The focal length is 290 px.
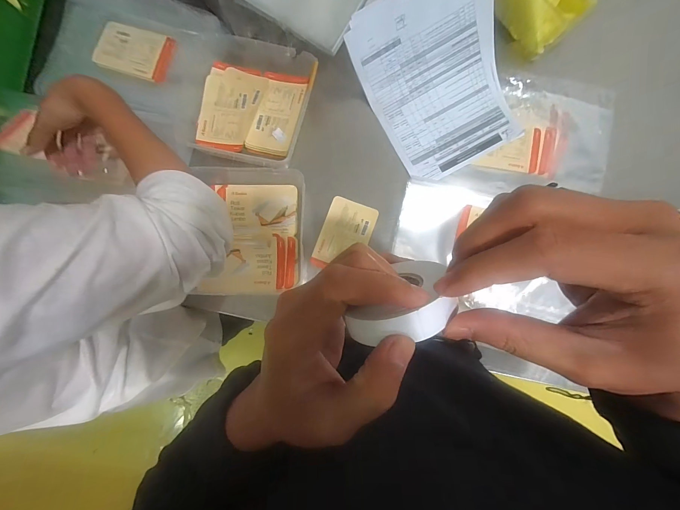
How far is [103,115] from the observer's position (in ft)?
1.029

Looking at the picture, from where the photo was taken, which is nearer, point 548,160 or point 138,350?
point 138,350

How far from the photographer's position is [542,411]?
0.292 m

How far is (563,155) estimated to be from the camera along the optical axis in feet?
1.684

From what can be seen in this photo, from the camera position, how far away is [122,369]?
1.330 ft

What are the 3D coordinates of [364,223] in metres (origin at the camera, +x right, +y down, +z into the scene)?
(0.042, -0.054, 0.515)

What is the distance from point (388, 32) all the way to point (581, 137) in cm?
37.8

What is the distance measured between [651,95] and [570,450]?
0.782 meters

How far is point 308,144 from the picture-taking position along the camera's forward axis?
0.570m

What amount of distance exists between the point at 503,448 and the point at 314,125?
0.563 m

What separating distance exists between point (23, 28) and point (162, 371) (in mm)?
628

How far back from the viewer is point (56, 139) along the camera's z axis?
1.252 feet

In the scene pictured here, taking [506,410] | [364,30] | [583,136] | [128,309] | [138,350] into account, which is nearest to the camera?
[128,309]

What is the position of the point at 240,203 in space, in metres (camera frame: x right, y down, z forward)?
(-0.168, -0.086, 0.494)

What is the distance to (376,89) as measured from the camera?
1.707 ft

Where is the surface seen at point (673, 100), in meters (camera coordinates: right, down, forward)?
(0.656, -0.303, 0.579)

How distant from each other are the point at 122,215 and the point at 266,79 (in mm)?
371

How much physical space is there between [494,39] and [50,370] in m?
0.756

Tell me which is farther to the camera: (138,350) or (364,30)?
(364,30)

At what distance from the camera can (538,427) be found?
0.961 ft

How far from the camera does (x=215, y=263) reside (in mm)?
330

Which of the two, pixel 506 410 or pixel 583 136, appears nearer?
pixel 506 410

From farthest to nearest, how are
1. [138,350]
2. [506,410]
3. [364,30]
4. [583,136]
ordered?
[583,136] > [364,30] > [138,350] > [506,410]
